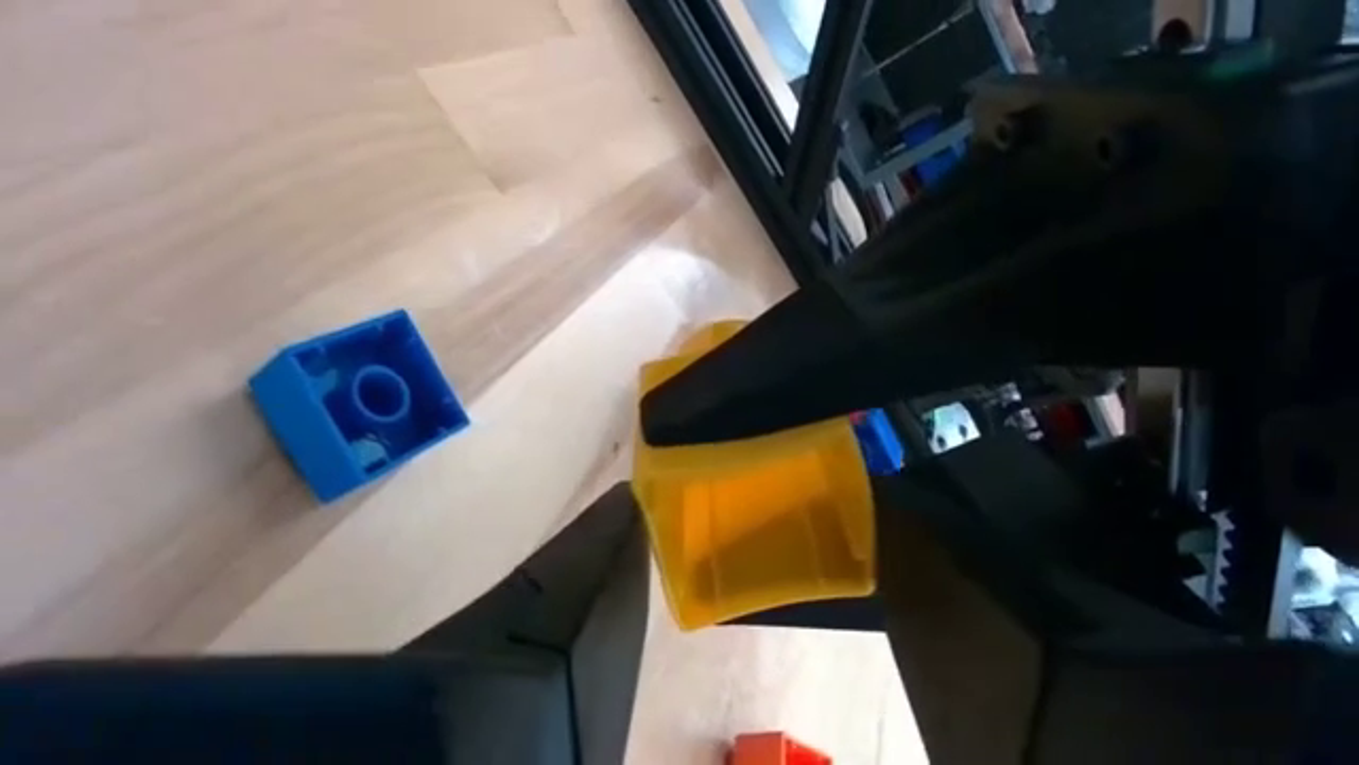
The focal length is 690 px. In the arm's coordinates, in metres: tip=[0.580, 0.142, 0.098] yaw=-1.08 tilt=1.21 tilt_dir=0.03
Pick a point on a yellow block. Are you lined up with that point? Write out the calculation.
Yellow block: pixel (757, 502)
Where the gripper would land if lowered vertically: (749, 502)
Error right in the image ≈ -0.002 m
Error up in the image ≈ -0.002 m
Image right, in the arm's axes = (cos(yaw), sin(yaw)) = (cos(-1.08), sin(-1.08)) = (0.471, -0.882)
Image up, in the arm's axes = (-sin(yaw), cos(yaw)) = (0.882, 0.471)
Move = error right * image right + error up * image up = -0.002 * (0.471, -0.882) + (-0.002) * (0.882, 0.471) = (-0.003, 0.001) m
Goal = tip + move = (0.580, 0.142) + (-0.003, 0.001) = (0.577, 0.143) m
Distance to move = sqrt((-0.003)^2 + 0.001^2) = 0.003 m
Lined up (within 0.02 m)? 0.003 < 0.02, so yes
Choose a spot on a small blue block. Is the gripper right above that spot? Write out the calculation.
Small blue block: pixel (355, 400)
Where the gripper would land if lowered vertically: (749, 502)
Error right in the image ≈ -0.038 m
Error up in the image ≈ 0.031 m
Image right, in the arm's axes = (cos(yaw), sin(yaw)) = (cos(-1.08), sin(-1.08)) = (0.471, -0.882)
Image up, in the arm's axes = (-sin(yaw), cos(yaw)) = (0.882, 0.471)
Move = error right * image right + error up * image up = -0.038 * (0.471, -0.882) + 0.031 * (0.882, 0.471) = (0.009, 0.048) m
Goal = tip + move = (0.580, 0.142) + (0.009, 0.048) = (0.589, 0.190) m
Distance to move = sqrt(0.009^2 + 0.048^2) = 0.049 m
Lined up (within 0.02 m)? 0.049 >= 0.02, so no
